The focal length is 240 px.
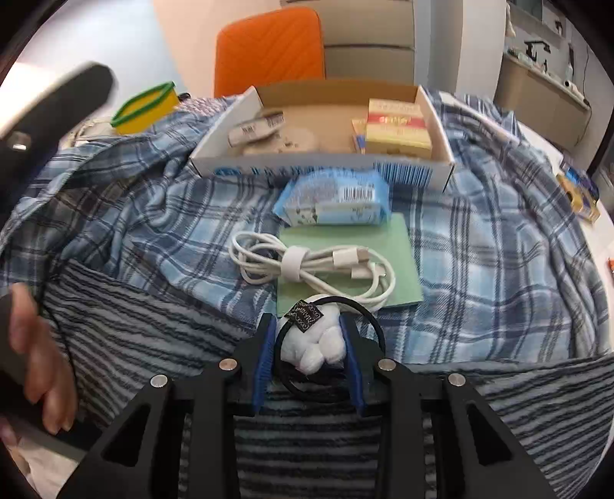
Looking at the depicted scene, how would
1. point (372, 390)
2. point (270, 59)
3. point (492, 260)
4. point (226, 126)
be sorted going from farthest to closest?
point (270, 59)
point (226, 126)
point (492, 260)
point (372, 390)

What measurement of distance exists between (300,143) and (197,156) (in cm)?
10.6

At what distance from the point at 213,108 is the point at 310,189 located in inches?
12.94

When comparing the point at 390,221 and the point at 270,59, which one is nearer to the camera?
the point at 390,221

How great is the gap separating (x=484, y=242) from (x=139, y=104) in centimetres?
60.9

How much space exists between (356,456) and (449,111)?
38.8cm

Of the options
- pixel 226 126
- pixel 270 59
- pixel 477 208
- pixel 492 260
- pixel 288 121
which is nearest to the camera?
pixel 492 260

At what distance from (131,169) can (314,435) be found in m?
0.316

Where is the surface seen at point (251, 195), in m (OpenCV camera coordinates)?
(-0.053, -0.060, 0.213)

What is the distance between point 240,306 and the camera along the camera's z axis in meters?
0.152

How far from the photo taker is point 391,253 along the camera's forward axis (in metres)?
0.154

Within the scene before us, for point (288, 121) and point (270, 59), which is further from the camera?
point (270, 59)

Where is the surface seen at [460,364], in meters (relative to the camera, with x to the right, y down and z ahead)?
(0.081, 0.056, 0.096)

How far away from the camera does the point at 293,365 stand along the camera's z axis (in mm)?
107

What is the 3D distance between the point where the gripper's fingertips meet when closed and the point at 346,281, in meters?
0.036

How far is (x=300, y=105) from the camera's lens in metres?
0.293

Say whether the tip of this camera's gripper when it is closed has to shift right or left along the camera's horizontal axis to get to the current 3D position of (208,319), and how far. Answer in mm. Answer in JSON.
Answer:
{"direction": "left", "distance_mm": 57}

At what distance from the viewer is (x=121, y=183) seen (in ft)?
0.751

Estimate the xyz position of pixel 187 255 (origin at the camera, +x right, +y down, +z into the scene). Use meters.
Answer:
(-0.105, -0.003, 0.188)

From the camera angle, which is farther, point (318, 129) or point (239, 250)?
point (318, 129)

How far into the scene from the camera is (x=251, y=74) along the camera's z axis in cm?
49.9

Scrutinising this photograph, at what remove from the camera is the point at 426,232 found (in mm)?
165

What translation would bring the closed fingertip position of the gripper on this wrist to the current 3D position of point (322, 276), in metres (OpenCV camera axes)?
(0.009, -0.025, 0.020)

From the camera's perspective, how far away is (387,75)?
2.441ft

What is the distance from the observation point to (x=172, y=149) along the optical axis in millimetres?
241

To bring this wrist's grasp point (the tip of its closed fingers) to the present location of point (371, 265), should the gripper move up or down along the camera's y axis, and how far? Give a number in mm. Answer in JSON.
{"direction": "up", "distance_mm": 33}

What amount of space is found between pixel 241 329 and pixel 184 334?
3.4cm
